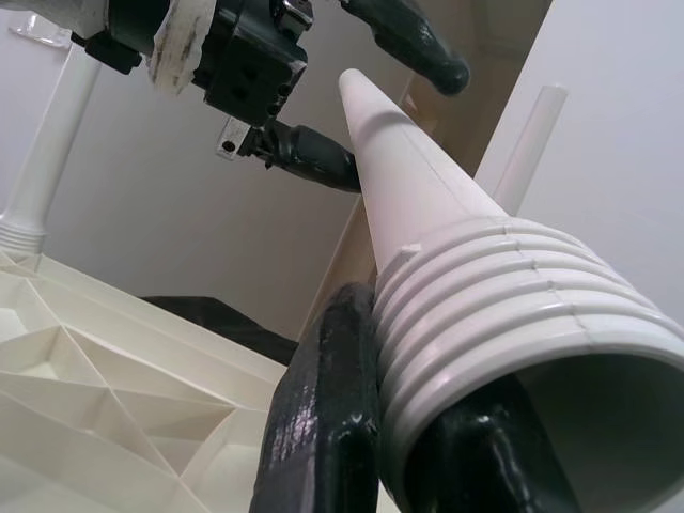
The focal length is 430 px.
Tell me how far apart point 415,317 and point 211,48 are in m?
0.13

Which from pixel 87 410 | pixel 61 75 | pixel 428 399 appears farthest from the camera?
pixel 61 75

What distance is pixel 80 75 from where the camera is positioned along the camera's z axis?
1.701ft

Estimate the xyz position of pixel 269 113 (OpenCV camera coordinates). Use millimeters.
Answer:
(-28, -53, 167)

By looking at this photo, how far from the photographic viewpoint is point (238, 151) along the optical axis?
21.6 centimetres

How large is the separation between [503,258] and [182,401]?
30.6cm

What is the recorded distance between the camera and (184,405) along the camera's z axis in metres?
0.31

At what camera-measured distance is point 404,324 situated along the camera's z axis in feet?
0.22

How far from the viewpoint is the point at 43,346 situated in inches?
12.68

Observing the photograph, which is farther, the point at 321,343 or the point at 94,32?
the point at 94,32

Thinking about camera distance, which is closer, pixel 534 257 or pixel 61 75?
pixel 534 257

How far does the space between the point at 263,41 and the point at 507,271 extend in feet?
0.39

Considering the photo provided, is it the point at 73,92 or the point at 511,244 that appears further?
the point at 73,92

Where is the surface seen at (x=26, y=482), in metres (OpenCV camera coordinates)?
(-0.150, 0.110, 0.205)

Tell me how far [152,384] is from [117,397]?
0.083 ft

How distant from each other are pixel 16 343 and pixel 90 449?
13.3 centimetres

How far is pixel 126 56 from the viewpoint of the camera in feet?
0.54

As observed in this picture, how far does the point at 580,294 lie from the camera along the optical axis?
0.06m

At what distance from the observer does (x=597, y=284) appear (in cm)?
6.0

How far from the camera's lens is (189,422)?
300 millimetres

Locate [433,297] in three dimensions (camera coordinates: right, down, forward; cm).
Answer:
(1.3, 0.7, 6.5)

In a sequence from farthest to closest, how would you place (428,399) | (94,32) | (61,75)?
(61,75) → (94,32) → (428,399)

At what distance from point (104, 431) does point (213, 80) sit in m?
0.23
